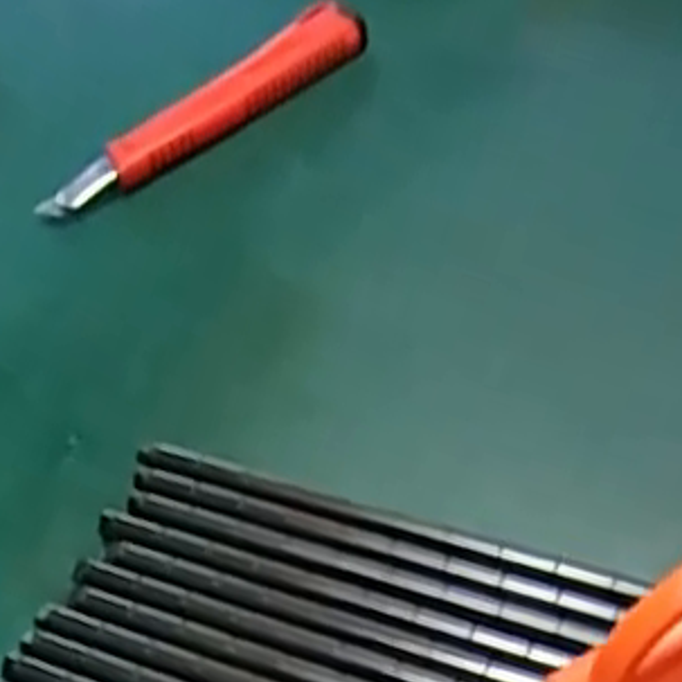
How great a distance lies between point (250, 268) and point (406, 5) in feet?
0.500

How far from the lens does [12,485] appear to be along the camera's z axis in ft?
1.235

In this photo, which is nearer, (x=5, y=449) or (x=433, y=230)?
(x=5, y=449)

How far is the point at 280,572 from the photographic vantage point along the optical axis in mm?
341

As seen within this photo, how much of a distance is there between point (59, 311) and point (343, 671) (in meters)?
0.158

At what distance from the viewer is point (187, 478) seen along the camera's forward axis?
0.365 m

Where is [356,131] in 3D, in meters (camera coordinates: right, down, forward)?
(0.005, -0.070, 0.482)

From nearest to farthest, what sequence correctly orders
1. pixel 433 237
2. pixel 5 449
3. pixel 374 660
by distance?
pixel 374 660
pixel 5 449
pixel 433 237

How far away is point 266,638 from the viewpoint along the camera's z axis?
0.328 metres

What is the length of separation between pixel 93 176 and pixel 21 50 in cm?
24.6

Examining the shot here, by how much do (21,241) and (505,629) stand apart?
21.7 centimetres

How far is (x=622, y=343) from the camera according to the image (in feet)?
1.363

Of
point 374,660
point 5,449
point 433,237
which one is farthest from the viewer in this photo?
point 433,237

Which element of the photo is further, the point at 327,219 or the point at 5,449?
the point at 327,219

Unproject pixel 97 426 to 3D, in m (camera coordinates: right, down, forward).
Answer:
(-0.068, 0.024, 0.386)

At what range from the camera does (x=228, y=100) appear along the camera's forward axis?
0.483 metres

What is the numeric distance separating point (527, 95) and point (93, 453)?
214mm

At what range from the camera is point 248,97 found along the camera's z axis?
1.602 ft

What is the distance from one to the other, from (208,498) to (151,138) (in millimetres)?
153

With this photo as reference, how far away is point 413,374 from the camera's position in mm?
404

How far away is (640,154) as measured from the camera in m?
0.477

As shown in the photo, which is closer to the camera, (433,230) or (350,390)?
(350,390)

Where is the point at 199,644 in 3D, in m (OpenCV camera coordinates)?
(-0.034, 0.073, 0.328)
